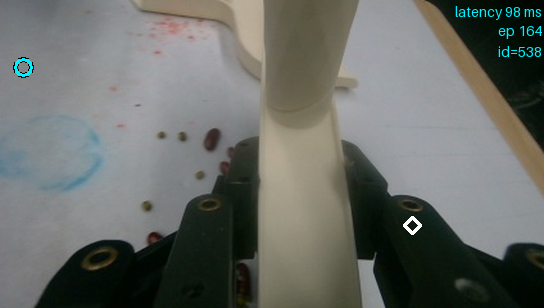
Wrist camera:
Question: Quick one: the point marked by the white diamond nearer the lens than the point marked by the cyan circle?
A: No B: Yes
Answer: B: Yes

